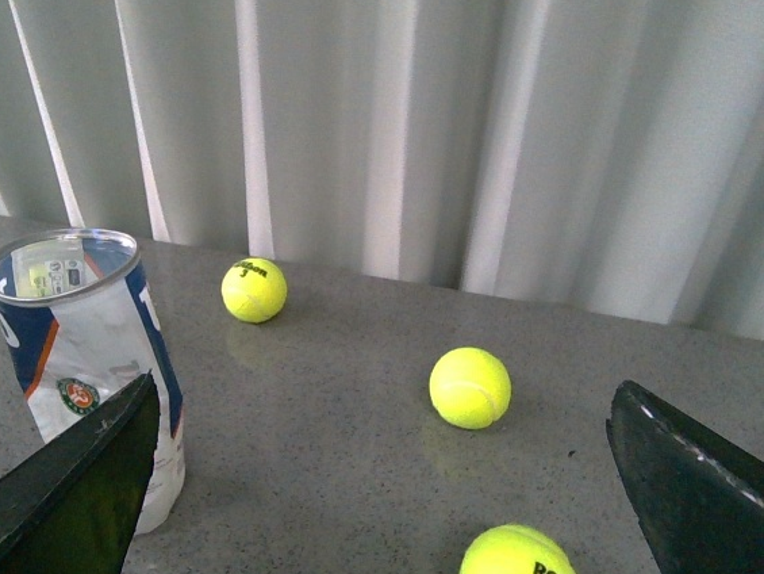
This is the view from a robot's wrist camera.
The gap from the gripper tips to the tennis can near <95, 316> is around 207 millimetres.
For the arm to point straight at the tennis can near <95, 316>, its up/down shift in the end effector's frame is 82 millimetres down.
